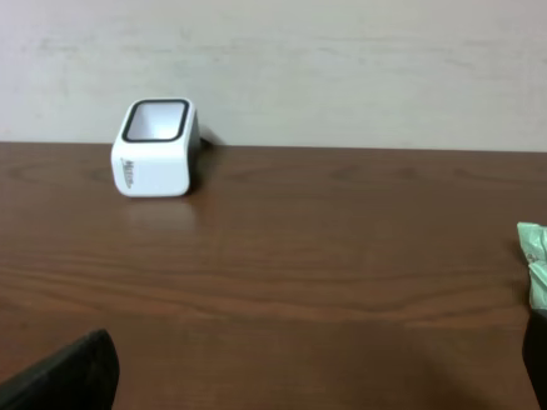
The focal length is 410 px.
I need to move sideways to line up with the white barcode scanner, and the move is seventeen centimetres to the left.
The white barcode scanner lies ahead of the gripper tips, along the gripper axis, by thirty-seven centimetres.
